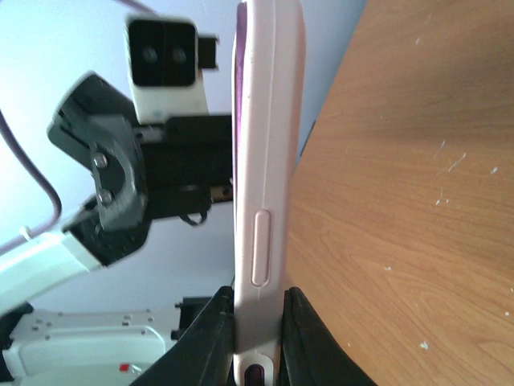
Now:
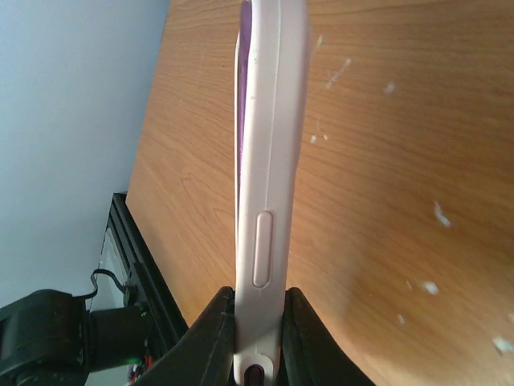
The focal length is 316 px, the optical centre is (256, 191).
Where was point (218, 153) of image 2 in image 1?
[357, 215]
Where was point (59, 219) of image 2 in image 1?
[203, 264]
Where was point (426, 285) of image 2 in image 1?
out of view
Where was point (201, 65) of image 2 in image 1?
[345, 156]
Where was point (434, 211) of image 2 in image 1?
out of view
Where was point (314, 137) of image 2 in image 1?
[438, 201]
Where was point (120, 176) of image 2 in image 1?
hidden
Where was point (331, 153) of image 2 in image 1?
[451, 210]
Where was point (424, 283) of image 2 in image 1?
out of view
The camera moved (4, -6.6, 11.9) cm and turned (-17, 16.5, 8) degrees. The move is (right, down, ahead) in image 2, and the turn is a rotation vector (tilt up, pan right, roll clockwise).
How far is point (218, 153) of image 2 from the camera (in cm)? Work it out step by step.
In image 1: (357, 215)
Lens distortion: small
With the camera's turn undone = (357, 215) rotated by (17, -16.5, -8) degrees = (259, 113)
Shift in x = 259 - 218 = 41 px
Pixels from centre = 259 - 256 = 3 px
Depth = (focal length * move right - pixels from centre * move ahead) / shift = (316 * 4 - 3 * 11.9) / 41 = (1264 - 35.7) / 41 = 1228.3 / 41 = 30.0 cm
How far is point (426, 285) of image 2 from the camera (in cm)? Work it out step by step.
In image 1: out of view, so can't triangulate
Estimated depth ~ 13.6 cm
